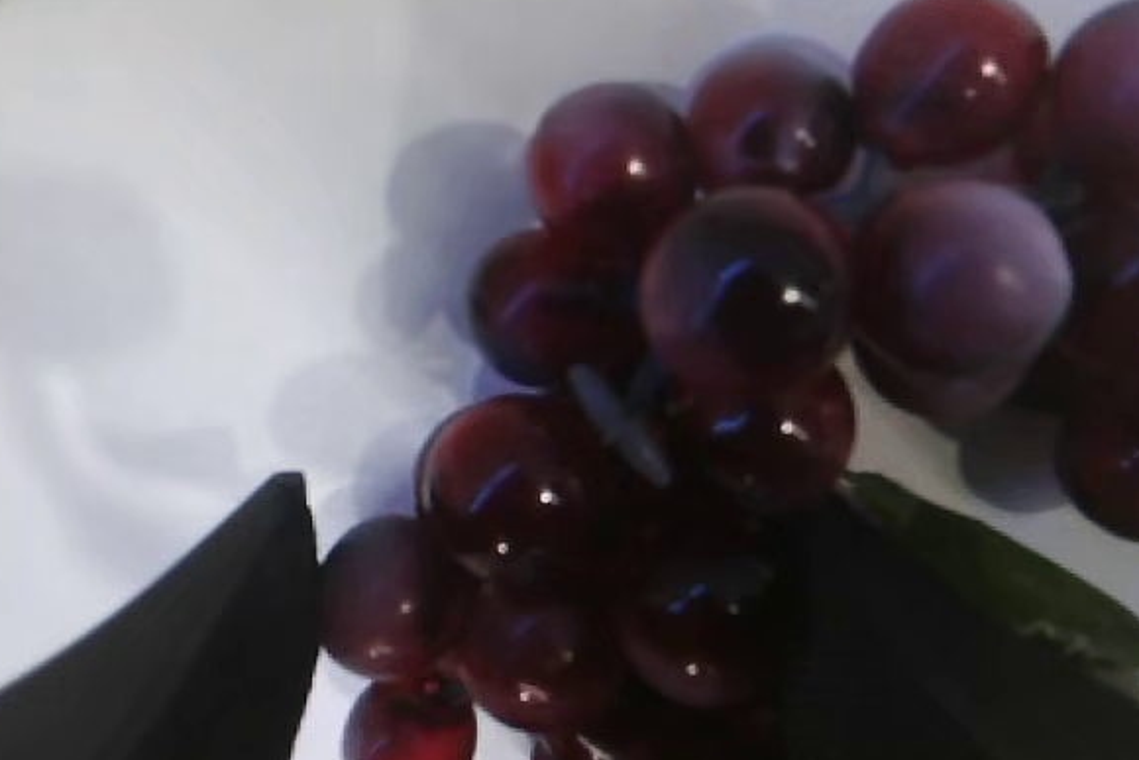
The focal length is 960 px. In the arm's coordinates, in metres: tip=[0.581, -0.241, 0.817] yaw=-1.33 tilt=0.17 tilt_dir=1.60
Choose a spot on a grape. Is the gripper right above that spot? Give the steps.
Grape: at (953, 65)
Going straight down, the gripper lands at: (531, 497)
Gap right in the image ≈ 0.041 m
Gap up in the image ≈ 0.056 m
Image right, in the arm's axes = (cos(yaw), sin(yaw)) = (cos(-1.33), sin(-1.33)) = (0.238, -0.971)
Image up, in the arm's axes = (-sin(yaw), cos(yaw)) = (0.971, 0.238)
Move = gap right × image right + gap up × image up = 0.041 × (0.238, -0.971) + 0.056 × (0.971, 0.238) = (0.064, -0.026) m
New position = tip + move = (0.581, -0.241) + (0.064, -0.026) = (0.645, -0.267) m
Distance to move = √(0.064² + (-0.026)²) = 0.069 m
Lined up (within 0.02 m)? 0.069 ≥ 0.02, so no
